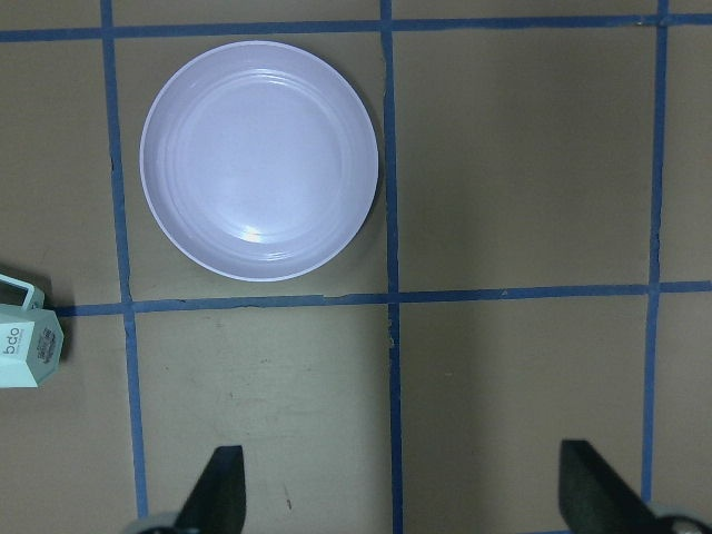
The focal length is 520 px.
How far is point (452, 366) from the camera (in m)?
0.48
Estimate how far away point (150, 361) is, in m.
0.48
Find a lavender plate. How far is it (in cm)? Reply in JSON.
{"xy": [258, 158], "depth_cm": 45.3}
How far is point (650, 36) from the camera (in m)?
0.45
